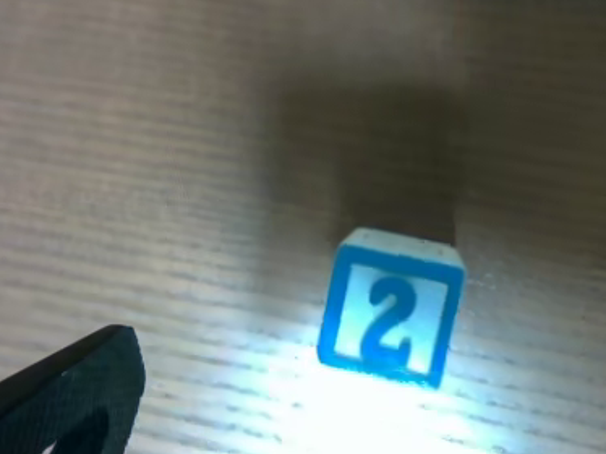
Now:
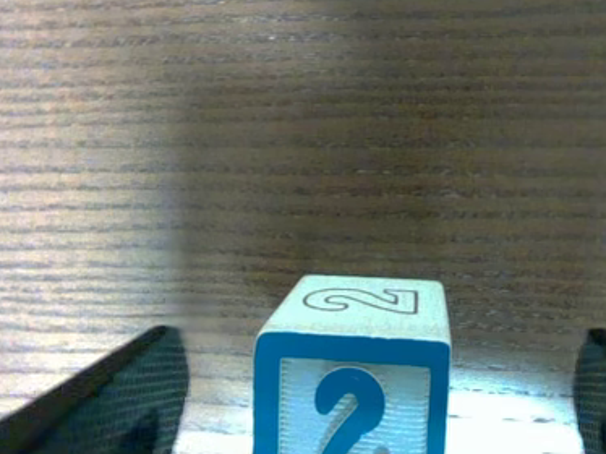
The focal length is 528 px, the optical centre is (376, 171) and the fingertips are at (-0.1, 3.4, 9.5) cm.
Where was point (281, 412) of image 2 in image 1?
[346, 300]
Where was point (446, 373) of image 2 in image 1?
[458, 292]
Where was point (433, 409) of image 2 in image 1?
[446, 312]
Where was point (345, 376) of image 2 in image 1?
[391, 282]
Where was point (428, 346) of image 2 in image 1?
[450, 269]
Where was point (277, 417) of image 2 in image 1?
[343, 303]
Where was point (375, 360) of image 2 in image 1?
[412, 274]
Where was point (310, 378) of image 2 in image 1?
[367, 280]
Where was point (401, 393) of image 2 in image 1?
[427, 299]
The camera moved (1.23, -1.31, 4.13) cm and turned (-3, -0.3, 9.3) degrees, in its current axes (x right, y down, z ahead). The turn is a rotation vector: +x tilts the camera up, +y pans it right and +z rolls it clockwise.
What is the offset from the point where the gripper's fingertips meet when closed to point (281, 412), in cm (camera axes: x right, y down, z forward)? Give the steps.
In image 1: (346, 300)
Lens distortion: small
Without the rotation = (346, 300) rotated by (3, 0.3, -9.3) degrees = (368, 274)
Disparity in y = 274 - 412 = -138 px
Pixels from centre = 274 - 171 = 103 px
Depth = (focal length · move down - pixels from centre · move ahead) / disparity = (528 · (-1.31) - 103 · 4.13) / (-138) = (-691.68 - 425.39) / (-138) = -1117.07 / (-138) = 8.1 cm
Right of the camera = (x - centre x) · depth / focal length = (281 - 376) · 8.1 / 528 = -1.5 cm
Down from the camera = (y - centre y) · depth / focal length = (412 - 171) · 8.1 / 528 = 3.7 cm
From the fingertips = (right, down, depth) - fingertips = (-1.5, 3.7, 8.1) - (-0.1, 3.4, 9.5) = (-1.4, 0.3, -1.4) cm
Between the fingers? yes
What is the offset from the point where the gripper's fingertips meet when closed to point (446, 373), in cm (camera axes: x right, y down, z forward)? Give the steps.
In image 1: (458, 292)
Lens distortion: small
Without the rotation = (458, 292) rotated by (3, 0.3, -9.3) degrees = (476, 249)
Disparity in y = 249 - 373 = -124 px
Pixels from centre = 249 - 171 = 78 px
Depth = (focal length · move down - pixels from centre · move ahead) / disparity = (528 · (-1.31) - 78 · 4.13) / (-124) = (-691.68 - 322.14) / (-124) = -1013.82 / (-124) = 8.2 cm
Right of the camera = (x - centre x) · depth / focal length = (446 - 376) · 8.2 / 528 = 1.1 cm
Down from the camera = (y - centre y) · depth / focal length = (373 - 171) · 8.2 / 528 = 3.1 cm
From the fingertips = (right, down, depth) - fingertips = (1.1, 3.1, 8.2) - (-0.1, 3.4, 9.5) = (1.2, -0.3, -1.3) cm
Between the fingers? yes
